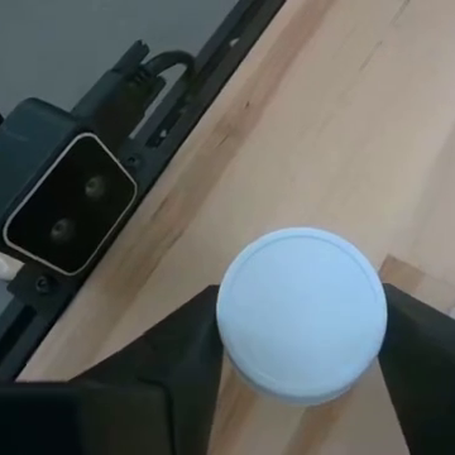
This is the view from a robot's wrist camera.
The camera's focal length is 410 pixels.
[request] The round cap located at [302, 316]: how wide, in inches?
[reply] ~1.4 in
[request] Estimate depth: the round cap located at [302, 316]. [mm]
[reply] ~83 mm
